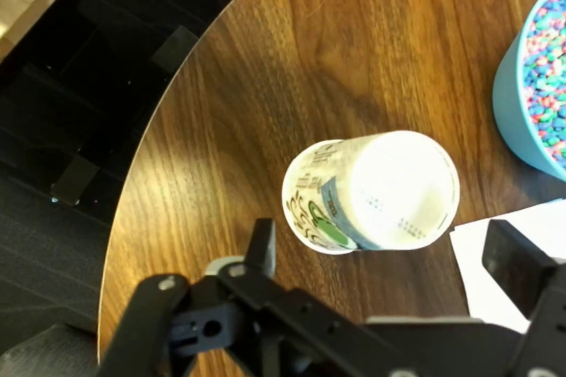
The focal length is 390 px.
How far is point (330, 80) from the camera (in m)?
0.31
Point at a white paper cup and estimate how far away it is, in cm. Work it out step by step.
Location: (371, 193)
Edge pixels: (366, 136), (374, 249)
Size in pixels = √((374 - 366)² + (249 - 136)²) = 113 px
True size ≈ 5.7 cm
Depth = focal length × true size / size in pixels = 390 × 5.7 / 113 = 19.7 cm
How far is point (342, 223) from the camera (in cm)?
20.3
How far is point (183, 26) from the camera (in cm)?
126.8
